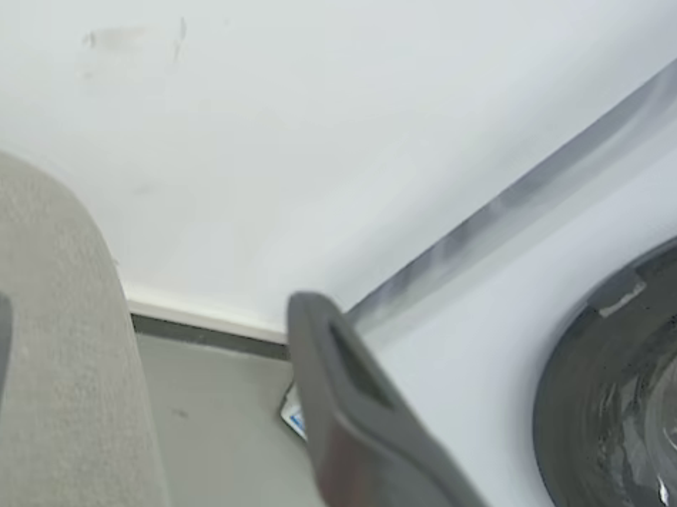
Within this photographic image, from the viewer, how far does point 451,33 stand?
0.65m

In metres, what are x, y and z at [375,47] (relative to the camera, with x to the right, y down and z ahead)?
(0.028, -0.177, 0.631)

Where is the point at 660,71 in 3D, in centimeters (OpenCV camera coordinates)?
(29.3, -17.1, 76.0)

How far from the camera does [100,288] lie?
39.8 centimetres

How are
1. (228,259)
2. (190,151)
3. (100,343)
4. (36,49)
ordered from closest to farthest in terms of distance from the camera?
(100,343), (36,49), (190,151), (228,259)

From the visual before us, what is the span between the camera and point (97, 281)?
0.40 meters

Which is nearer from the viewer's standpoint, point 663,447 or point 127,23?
point 127,23

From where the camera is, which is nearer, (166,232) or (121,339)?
(121,339)

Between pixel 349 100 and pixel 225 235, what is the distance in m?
0.19

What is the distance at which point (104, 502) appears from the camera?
30.0 cm

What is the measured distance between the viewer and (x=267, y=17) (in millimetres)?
567

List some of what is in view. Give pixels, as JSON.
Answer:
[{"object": "floor", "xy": [213, 452]}, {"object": "white washing machine", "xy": [513, 237]}]

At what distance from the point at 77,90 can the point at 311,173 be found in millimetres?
256

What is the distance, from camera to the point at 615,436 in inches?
31.58

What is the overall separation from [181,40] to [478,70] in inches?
11.13

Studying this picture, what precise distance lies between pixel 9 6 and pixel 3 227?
0.658ft

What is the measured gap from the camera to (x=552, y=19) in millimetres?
679

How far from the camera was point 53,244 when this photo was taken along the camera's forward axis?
15.37 inches
